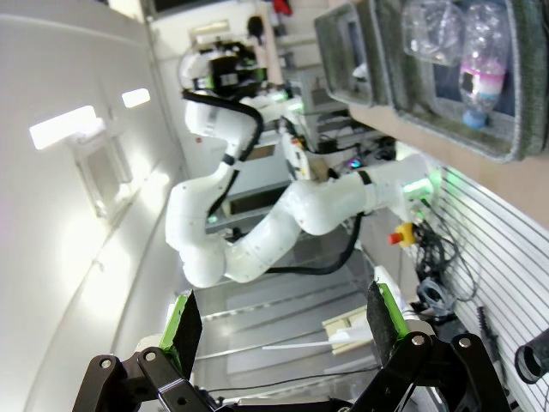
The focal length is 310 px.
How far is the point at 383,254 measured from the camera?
11.279 feet

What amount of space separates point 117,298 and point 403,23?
2.613 meters

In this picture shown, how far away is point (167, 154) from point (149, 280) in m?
2.276

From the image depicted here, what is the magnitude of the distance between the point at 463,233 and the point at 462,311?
0.759 feet

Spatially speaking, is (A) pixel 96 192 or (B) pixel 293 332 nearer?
(A) pixel 96 192

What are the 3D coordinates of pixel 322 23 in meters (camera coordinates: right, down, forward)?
(0.126, -0.492, 0.701)

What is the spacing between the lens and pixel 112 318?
2137 millimetres

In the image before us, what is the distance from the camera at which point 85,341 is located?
5.742ft

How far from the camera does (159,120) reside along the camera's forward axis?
455.1 cm

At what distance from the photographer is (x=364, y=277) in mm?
3958

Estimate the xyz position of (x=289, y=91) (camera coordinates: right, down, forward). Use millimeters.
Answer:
(127, -964, 2337)

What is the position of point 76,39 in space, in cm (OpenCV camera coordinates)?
(-200.1, -177.2, 238.2)

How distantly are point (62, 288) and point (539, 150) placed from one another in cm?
229.0

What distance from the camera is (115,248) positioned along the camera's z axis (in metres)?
2.478

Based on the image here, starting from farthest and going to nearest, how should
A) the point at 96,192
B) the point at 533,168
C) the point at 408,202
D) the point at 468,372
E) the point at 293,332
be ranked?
the point at 293,332
the point at 96,192
the point at 408,202
the point at 533,168
the point at 468,372

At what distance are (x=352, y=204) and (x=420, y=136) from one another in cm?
28.8

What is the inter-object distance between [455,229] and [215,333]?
135.43 inches

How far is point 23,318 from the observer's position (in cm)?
128.8

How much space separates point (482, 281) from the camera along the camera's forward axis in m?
0.632

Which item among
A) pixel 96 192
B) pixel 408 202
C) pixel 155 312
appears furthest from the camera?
pixel 155 312

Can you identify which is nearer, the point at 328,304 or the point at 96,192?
the point at 96,192

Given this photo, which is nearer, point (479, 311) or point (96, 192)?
point (479, 311)

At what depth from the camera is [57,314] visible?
5.170ft
